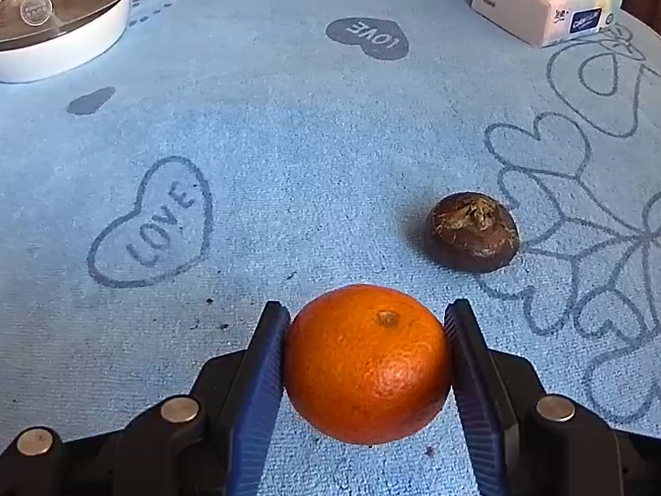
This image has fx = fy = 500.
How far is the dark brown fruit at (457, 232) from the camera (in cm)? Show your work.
True span ≈ 4.2 cm
Endpoints: (425, 232), (517, 232)
Apparent span = 517 - 425 = 92 px
Distance from the camera = focal length · true span / apparent span = 500 · 4.2 / 92 = 22.8 cm
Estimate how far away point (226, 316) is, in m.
0.191
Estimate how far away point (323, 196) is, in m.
0.247
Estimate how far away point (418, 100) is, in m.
0.317
